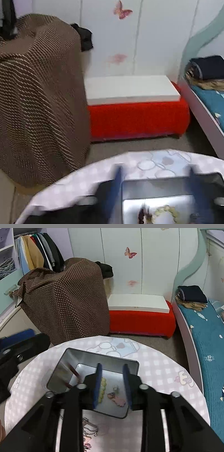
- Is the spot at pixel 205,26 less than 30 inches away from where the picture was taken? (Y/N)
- N
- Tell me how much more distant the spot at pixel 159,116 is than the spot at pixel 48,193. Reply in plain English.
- Looks like 33 inches.
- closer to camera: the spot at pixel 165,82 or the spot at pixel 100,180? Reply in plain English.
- The nearer one is the spot at pixel 100,180.
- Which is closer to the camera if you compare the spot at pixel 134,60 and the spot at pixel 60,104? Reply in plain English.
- It's the spot at pixel 60,104.
